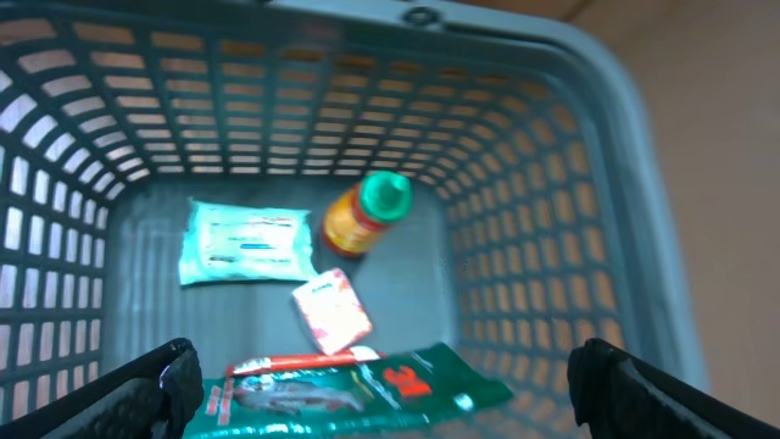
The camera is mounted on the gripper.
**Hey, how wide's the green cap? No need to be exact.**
4 centimeters

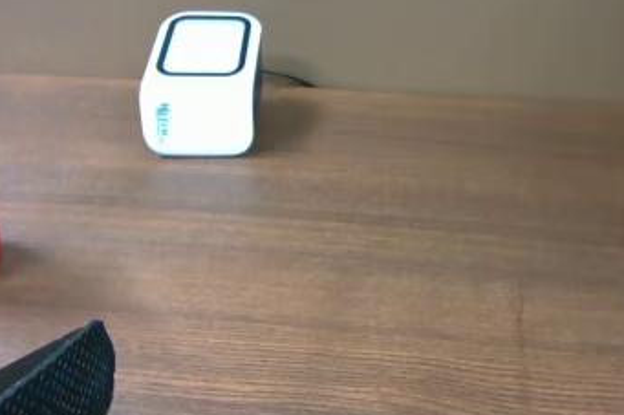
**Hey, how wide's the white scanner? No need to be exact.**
9 centimeters

